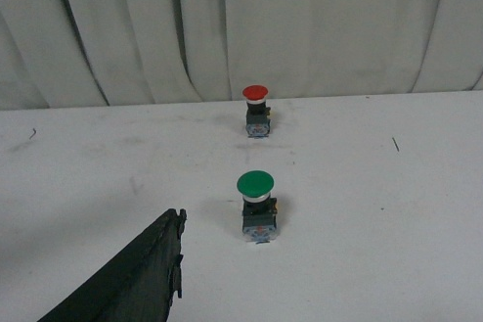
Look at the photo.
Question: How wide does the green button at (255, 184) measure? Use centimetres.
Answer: Approximately 3.9 centimetres

